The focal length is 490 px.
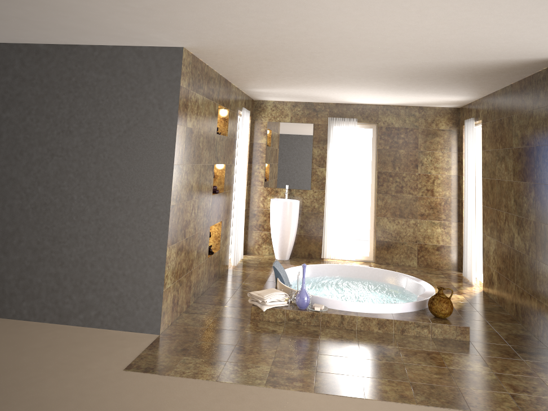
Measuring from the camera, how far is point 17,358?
153 inches

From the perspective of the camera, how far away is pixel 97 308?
4.56m

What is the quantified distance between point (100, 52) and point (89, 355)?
2.53 meters

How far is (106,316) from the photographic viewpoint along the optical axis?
4.55 m

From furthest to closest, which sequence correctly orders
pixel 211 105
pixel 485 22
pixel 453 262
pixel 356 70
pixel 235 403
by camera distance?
pixel 453 262, pixel 211 105, pixel 356 70, pixel 235 403, pixel 485 22

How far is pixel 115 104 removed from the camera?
4397 mm

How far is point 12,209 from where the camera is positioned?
460 centimetres

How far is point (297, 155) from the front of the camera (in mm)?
8028

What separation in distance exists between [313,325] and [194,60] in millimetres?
2766

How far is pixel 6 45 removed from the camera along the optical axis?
4496mm

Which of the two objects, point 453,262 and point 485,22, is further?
point 453,262

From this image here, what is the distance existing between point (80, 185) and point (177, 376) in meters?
1.88

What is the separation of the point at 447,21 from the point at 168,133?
8.32 feet

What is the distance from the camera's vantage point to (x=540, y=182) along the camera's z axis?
183 inches

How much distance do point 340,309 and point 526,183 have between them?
88.7 inches

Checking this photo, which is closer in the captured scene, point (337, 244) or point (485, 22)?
point (485, 22)

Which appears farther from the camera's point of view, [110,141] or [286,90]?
[286,90]

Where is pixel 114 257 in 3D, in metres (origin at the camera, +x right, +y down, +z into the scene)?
(-1.40, 0.44, 4.50)

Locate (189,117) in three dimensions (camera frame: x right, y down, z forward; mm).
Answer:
(-820, -838, 4671)

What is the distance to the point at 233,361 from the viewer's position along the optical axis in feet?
13.3

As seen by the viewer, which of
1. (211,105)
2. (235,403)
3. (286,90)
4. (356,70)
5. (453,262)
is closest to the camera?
(235,403)

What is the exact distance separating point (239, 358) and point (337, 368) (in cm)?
74

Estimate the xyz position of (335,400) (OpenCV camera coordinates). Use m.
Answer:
(0.40, 1.22, 3.54)
